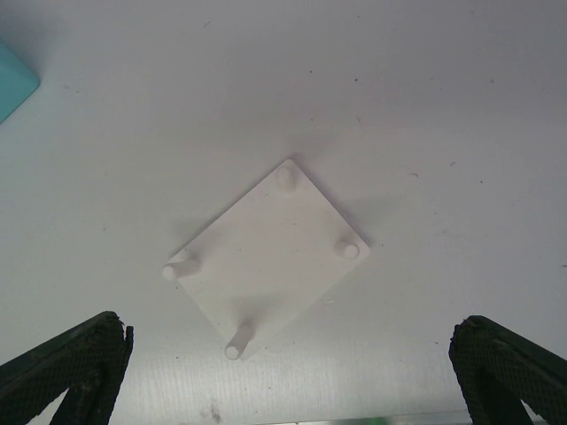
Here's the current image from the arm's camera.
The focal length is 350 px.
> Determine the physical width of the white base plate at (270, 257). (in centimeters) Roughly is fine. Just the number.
16
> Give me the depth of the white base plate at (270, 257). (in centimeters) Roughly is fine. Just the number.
33
